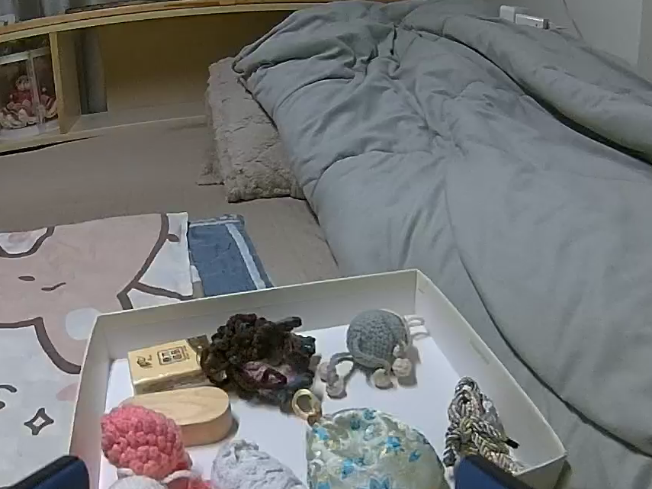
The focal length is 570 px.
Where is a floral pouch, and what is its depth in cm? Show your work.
Pixel: (368, 463)
Edges: (306, 457), (420, 433)
Apparent size = sqrt((420 - 306)**2 + (457 - 433)**2) = 116 px
True size ~ 7.8 cm
Depth = focal length * true size / apparent size = 570 * 7.8 / 116 = 38.3 cm
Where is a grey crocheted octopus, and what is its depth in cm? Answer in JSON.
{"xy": [377, 336], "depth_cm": 46.6}
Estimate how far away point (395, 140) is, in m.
0.747
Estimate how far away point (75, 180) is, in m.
1.016
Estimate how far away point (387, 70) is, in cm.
88.1
